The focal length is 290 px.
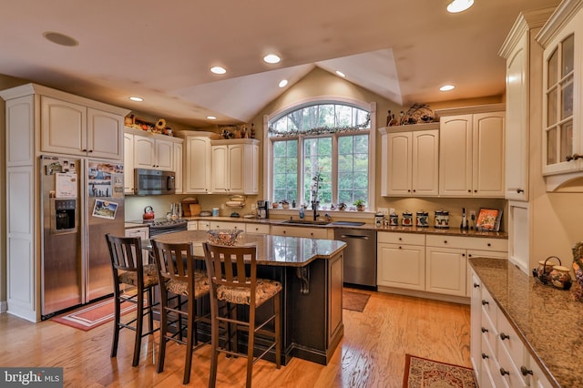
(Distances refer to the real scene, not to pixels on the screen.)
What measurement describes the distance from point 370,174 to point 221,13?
3.29 meters

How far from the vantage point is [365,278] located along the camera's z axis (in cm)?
409

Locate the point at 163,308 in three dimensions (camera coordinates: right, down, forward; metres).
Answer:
(-0.98, 0.88, 2.25)

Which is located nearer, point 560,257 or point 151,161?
point 560,257

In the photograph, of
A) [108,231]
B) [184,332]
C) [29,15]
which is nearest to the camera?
[29,15]

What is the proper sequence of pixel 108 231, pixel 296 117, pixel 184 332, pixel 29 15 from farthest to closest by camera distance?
pixel 296 117, pixel 108 231, pixel 184 332, pixel 29 15

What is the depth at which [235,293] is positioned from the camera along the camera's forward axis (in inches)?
82.0

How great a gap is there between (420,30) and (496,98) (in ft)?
7.72

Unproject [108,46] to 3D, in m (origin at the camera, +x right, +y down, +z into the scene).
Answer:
(-1.58, -1.27, 2.53)

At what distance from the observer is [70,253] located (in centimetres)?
334

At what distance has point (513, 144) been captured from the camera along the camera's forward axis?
201cm

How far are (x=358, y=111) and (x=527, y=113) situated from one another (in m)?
3.18

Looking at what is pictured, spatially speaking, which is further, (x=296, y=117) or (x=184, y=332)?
(x=296, y=117)

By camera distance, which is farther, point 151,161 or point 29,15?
point 151,161

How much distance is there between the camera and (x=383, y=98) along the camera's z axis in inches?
179

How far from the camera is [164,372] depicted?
2.27 m

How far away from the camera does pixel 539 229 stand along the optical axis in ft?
5.84

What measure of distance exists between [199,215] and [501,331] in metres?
5.17

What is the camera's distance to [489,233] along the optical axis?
11.5ft

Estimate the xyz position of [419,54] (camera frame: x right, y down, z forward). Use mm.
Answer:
(1188, -1298, 2719)

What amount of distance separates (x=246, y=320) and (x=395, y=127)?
10.5 ft

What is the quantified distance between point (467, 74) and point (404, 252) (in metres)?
2.22

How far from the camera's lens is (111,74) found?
3.13m
